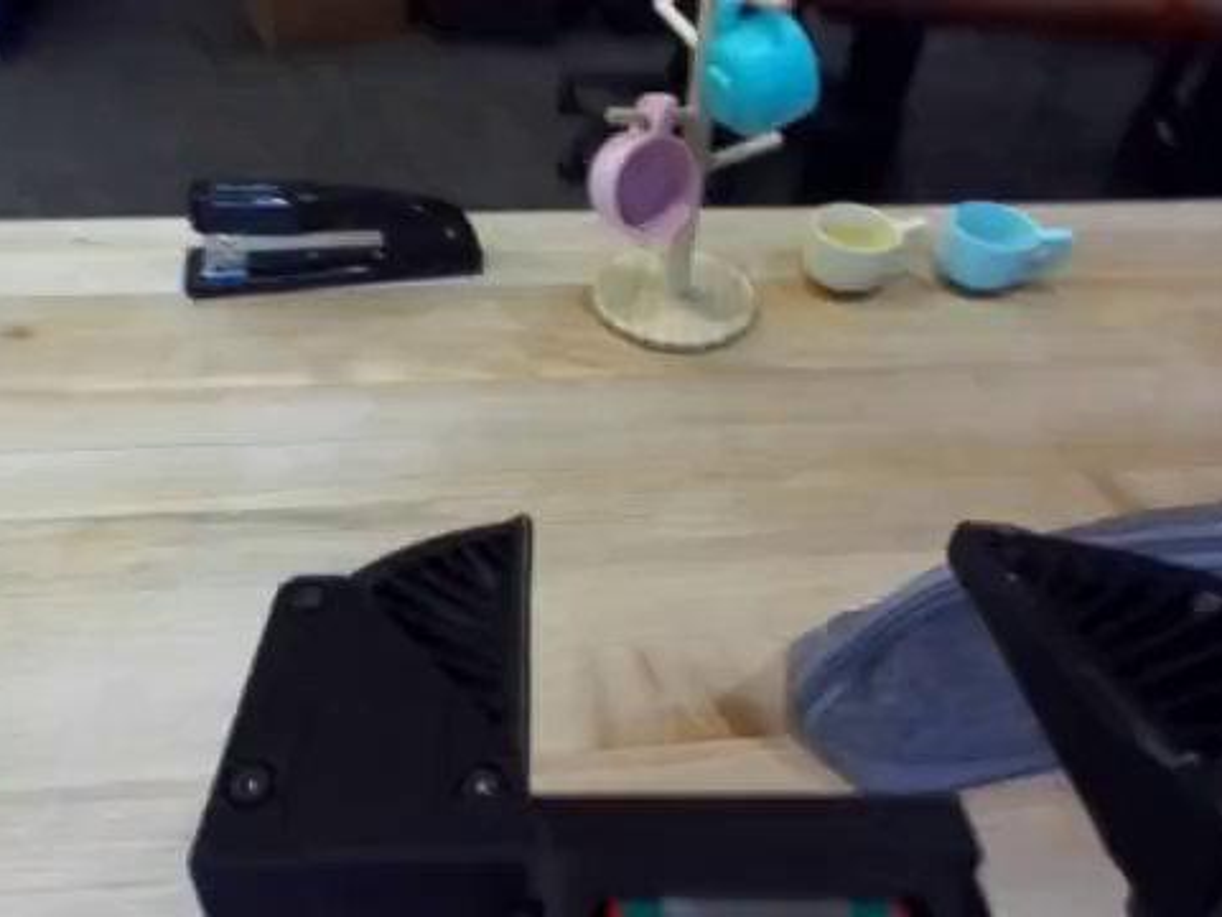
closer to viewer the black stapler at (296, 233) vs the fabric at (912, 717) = the fabric
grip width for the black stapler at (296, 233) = 58 millimeters
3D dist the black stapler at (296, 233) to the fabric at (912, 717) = 430 millimeters
